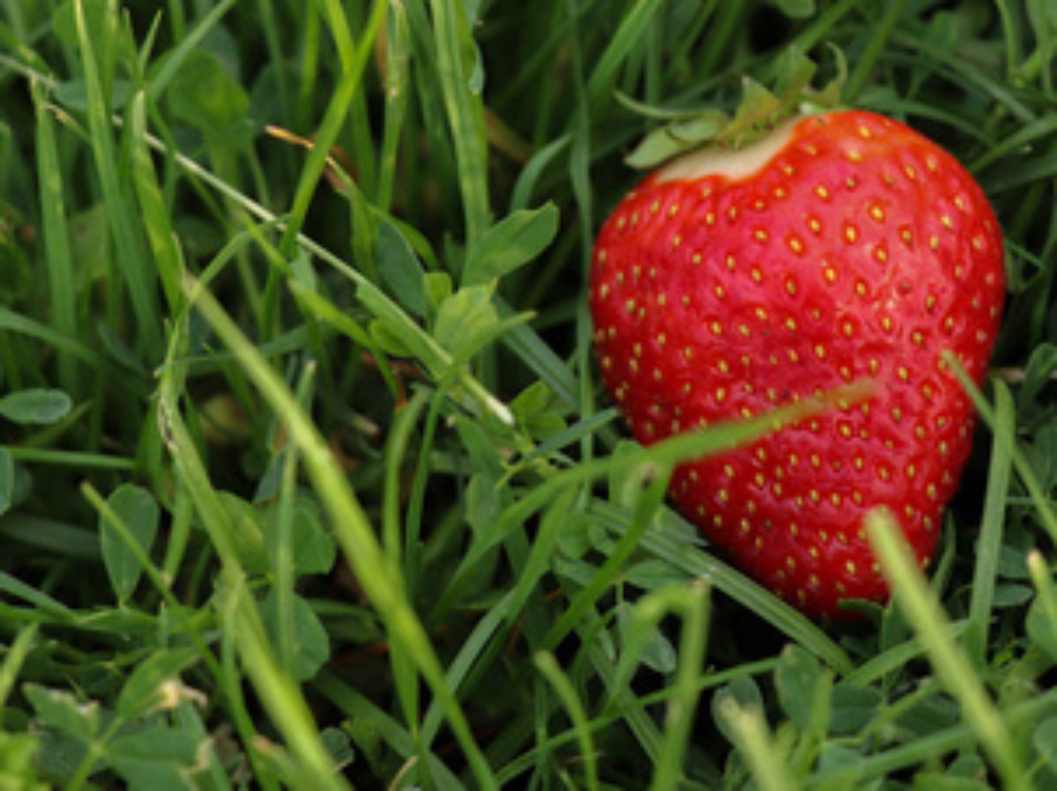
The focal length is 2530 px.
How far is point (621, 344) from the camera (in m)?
0.21
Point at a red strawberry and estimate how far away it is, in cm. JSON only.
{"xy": [806, 327], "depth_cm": 20.1}
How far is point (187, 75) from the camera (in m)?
0.21
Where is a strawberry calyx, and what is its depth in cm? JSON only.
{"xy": [743, 120], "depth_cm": 21.0}
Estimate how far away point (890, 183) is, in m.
0.20
